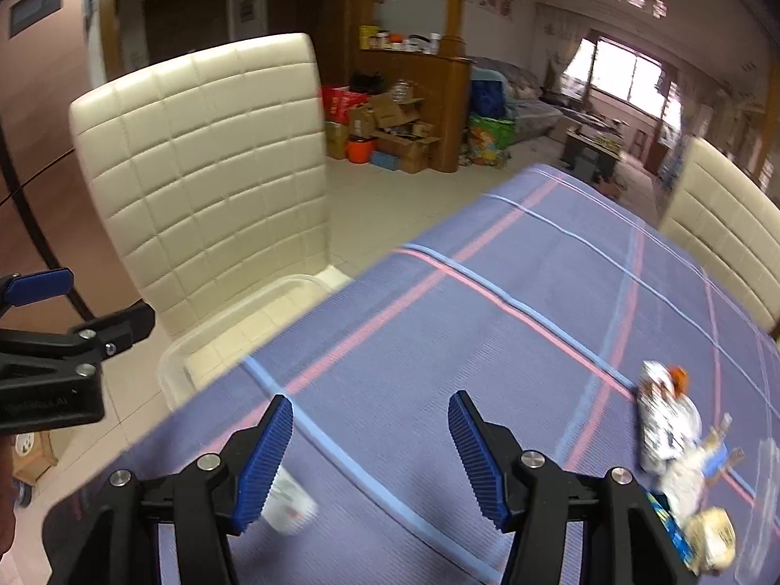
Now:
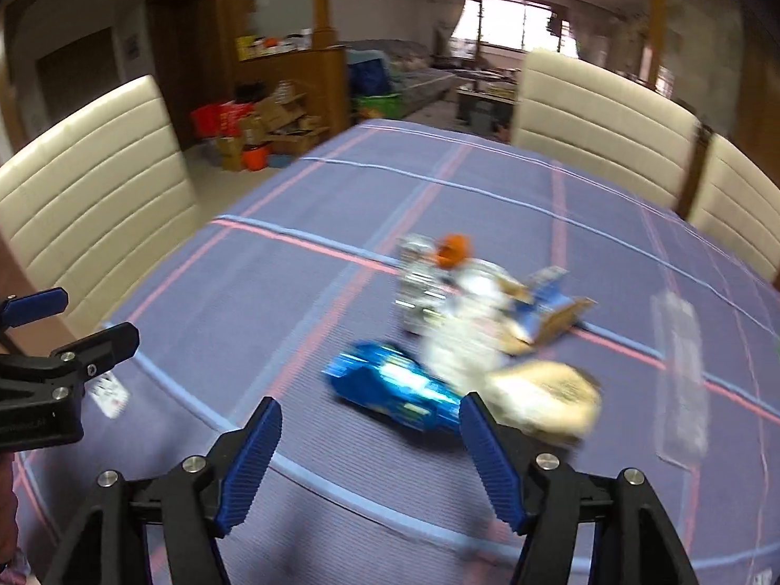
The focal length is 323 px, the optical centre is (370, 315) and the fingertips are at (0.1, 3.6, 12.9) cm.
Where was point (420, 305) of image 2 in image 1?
[668, 453]
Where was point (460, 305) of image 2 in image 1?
[689, 456]
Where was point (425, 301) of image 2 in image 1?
[673, 453]
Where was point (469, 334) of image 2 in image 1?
[690, 484]
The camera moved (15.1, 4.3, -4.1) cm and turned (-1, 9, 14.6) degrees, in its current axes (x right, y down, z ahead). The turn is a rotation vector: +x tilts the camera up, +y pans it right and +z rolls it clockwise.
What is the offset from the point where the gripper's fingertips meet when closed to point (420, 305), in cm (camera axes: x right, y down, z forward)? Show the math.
Match in image 1: (668, 453)
Lens distortion: too large to triangulate
Estimated depth ≈ 19.5 cm
Right of the camera = (x − centre x) × depth / focal length = (420 − 370) × 19.5 / 323 = 3.0 cm
Down from the camera = (y − centre y) × depth / focal length = (305 − 315) × 19.5 / 323 = -0.6 cm
Offset = (right, down, depth) − fingertips = (3.0, -0.6, 19.5) − (0.1, 3.6, 12.9) = (2.9, -4.2, 6.6) cm
If I closed now, would that point be between the fingertips? no
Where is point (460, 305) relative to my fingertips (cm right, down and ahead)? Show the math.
Match in image 1: (689, 456)
Lens distortion: too large to triangulate
Estimated depth ≈ 19.1 cm
Right of the camera ≈ 5.5 cm
Down from the camera ≈ -0.6 cm
Offset = (right, down, depth) − fingertips = (5.5, -0.6, 19.1) − (0.1, 3.6, 12.9) = (5.4, -4.2, 6.2) cm
If I closed now, would that point be between the fingertips? no
